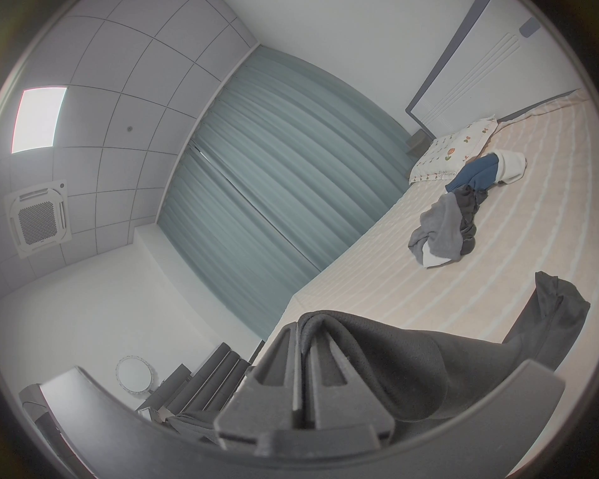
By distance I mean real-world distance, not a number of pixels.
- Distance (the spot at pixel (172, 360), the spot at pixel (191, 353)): 12 in
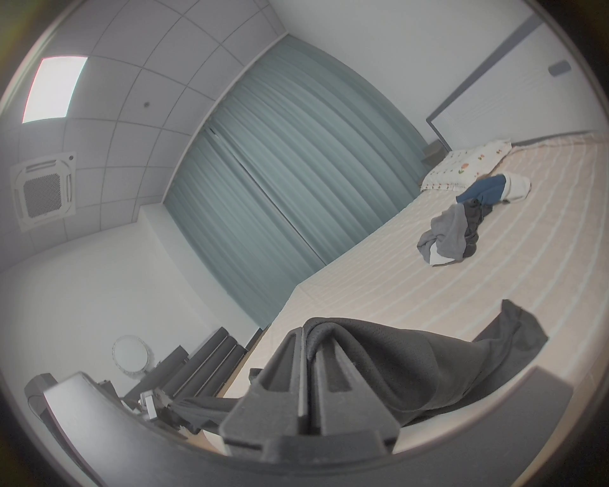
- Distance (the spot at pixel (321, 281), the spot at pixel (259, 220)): 45 in
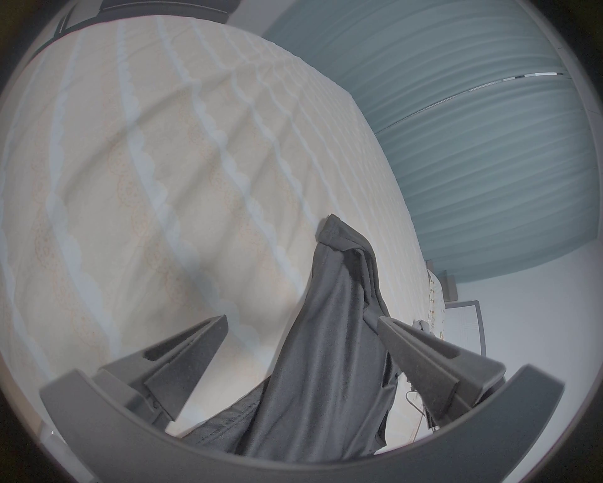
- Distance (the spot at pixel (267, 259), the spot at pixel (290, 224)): 2 in
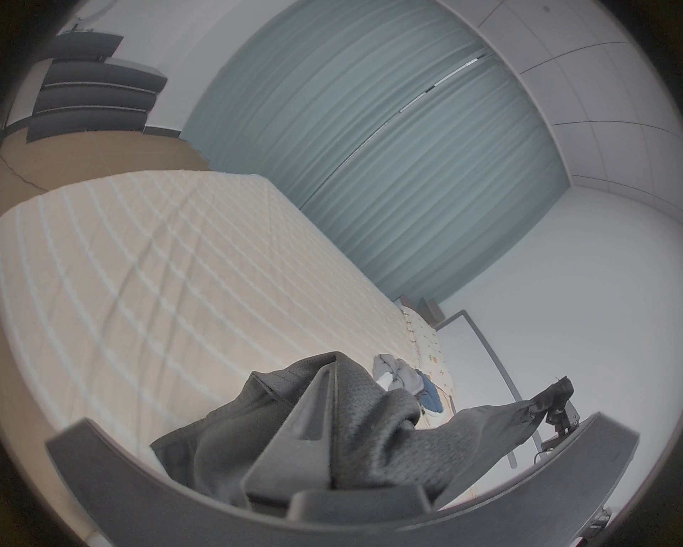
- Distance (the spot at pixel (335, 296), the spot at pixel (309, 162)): 47 in
